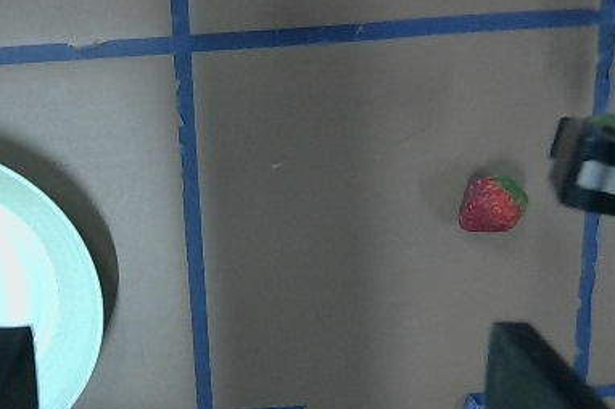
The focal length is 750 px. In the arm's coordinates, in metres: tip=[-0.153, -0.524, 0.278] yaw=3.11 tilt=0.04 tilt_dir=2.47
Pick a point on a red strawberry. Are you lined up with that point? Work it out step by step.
Red strawberry: at (495, 202)
Where the gripper would land: (221, 117)
Gap right in the image: about 0.150 m
Gap up in the image: about -0.045 m
Image right, in the arm's axes = (cos(yaw), sin(yaw)) = (cos(3.11), sin(3.11)) = (-1.000, 0.032)
Image up, in the arm's axes = (-sin(yaw), cos(yaw)) = (-0.032, -1.000)
Move = gap right * image right + gap up * image up = 0.150 * (-1.000, 0.032) + (-0.045) * (-0.032, -1.000) = (-0.149, 0.050) m
Target = tip + move = (-0.153, -0.524) + (-0.149, 0.050) = (-0.302, -0.474) m
Distance to move = sqrt((-0.149)^2 + 0.050^2) = 0.157 m
Lined up (within 0.02 m)? 0.157 >= 0.02, so no
